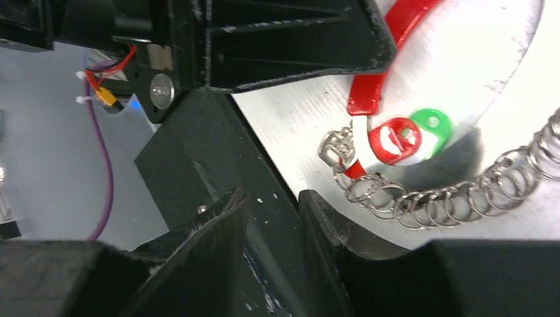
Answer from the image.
**Which thirds line could the red tag at pixel <395, 145> reach without crossing the centre of the frame: left or right?**
Right.

**Splitting the image down the middle and listing items per half, on which half's list, left or right, does the red tag at pixel <395, 145> appear?**
Right.

**Which vertical line of a 3x3 composition grid lies farther from the green tag at pixel <430, 119>: right or left?**
Left.

